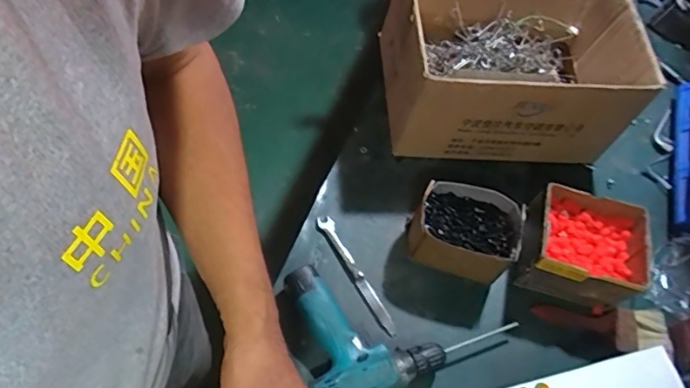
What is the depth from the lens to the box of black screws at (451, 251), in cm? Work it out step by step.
Opposite edges: (411, 216), (520, 250)
Actual size across the view ~ 17.1 cm
Size in pixels = sqrt((520 - 411)**2 + (250 - 216)**2) = 114 px
Focal length ~ 520 px
Depth = focal length * actual size / size in pixels = 520 * 17.1 / 114 = 78.0 cm
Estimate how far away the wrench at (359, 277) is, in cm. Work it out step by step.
Opposite edges: (320, 217), (394, 335)
Actual size across the view ~ 20.9 cm
Size in pixels = sqrt((394 - 320)**2 + (335 - 217)**2) = 139 px
Depth = focal length * actual size / size in pixels = 520 * 20.9 / 139 = 78.2 cm
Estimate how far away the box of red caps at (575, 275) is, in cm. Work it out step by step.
Opposite edges: (523, 236), (649, 271)
Actual size across the view ~ 19.3 cm
Size in pixels = sqrt((649 - 523)**2 + (271 - 236)**2) = 131 px
Depth = focal length * actual size / size in pixels = 520 * 19.3 / 131 = 76.6 cm
